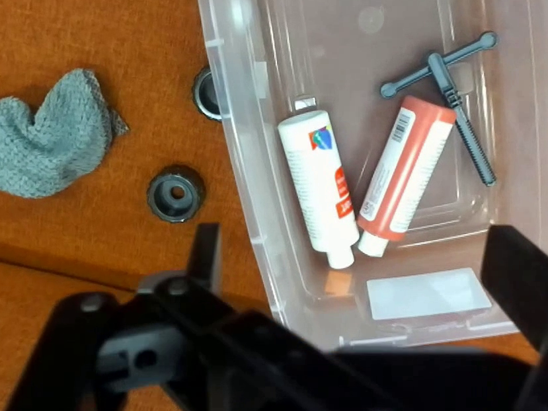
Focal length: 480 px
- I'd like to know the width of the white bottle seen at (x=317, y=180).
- 53 millimeters
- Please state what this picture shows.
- The picture shows a clear plastic bin holding two bottles and a grey T-handled screw, with a grey cloth and two black round objects lying on the orange surface beside it.
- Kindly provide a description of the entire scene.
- A translucent plastic bin rests on an orange-brown surface and contains a white bottle, a reddish bottle with a white cap, and a grey threaded part with a T-shaped handle. To the left of the bin lie a crumpled grey cloth and two black ring-like objects. Dark parts of a gripper appear blurred along the bottom and right side of the view.
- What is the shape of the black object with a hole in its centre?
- Round, like a ring.
